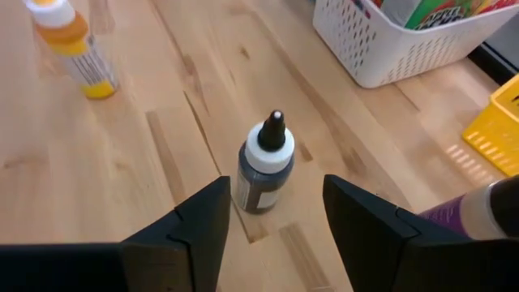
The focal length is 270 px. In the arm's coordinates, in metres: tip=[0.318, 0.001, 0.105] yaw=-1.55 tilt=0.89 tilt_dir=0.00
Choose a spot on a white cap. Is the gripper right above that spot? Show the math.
White cap: pixel (266, 165)
Spot straight below the gripper: (266, 243)
Gap right in the image ≈ -0.004 m
Gap up in the image ≈ 0.025 m
Image right, in the arm's axes = (cos(yaw), sin(yaw)) = (cos(-1.55), sin(-1.55)) = (0.021, -1.000)
Image up, in the arm's axes = (-sin(yaw), cos(yaw)) = (1.000, 0.021)
Move = gap right × image right + gap up × image up = -0.004 × (0.021, -1.000) + 0.025 × (1.000, 0.021) = (0.025, 0.005) m
Target = tip + move = (0.318, 0.001) + (0.025, 0.005) = (0.343, 0.006) m
Length of the move = √(0.025² + 0.005²) = 0.025 m
Lined up (within 0.02 m)? 0.025 ≥ 0.02, so no
